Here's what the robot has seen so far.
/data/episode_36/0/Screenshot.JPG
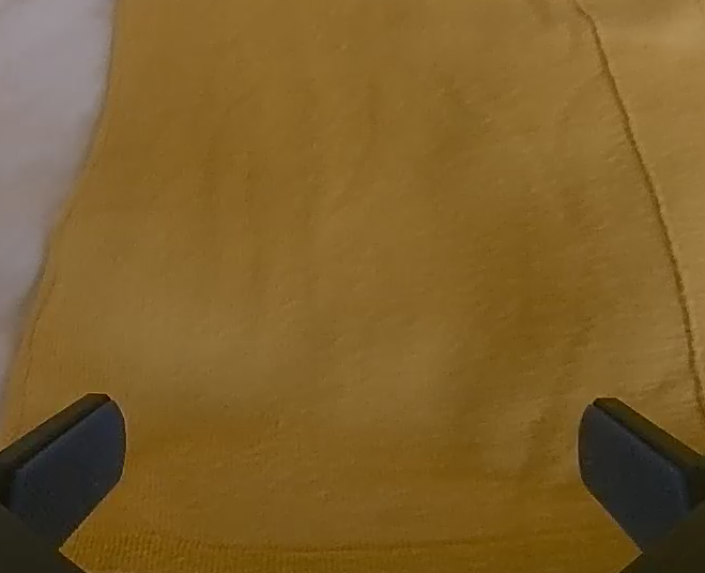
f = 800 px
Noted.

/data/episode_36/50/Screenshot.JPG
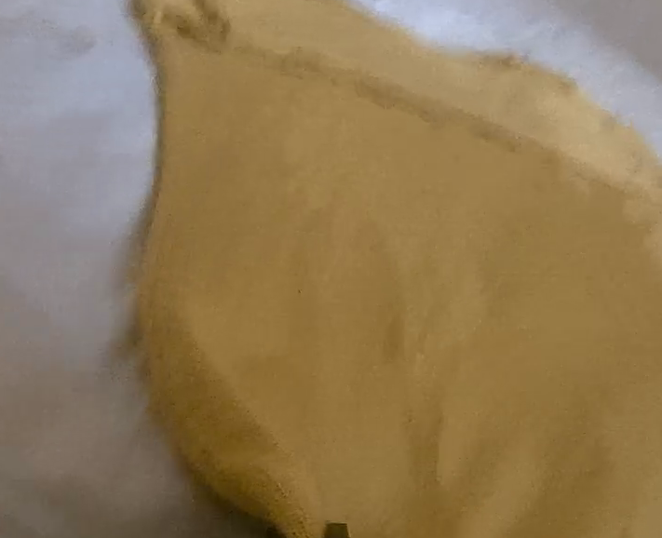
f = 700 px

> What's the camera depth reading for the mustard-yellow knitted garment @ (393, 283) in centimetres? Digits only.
24
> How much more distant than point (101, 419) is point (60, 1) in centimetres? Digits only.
17
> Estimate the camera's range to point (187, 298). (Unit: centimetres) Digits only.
20
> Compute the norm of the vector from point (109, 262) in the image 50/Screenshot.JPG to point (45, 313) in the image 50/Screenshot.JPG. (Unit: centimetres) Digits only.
3
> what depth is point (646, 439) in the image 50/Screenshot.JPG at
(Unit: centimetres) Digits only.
24
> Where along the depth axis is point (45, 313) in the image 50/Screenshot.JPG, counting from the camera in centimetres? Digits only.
19
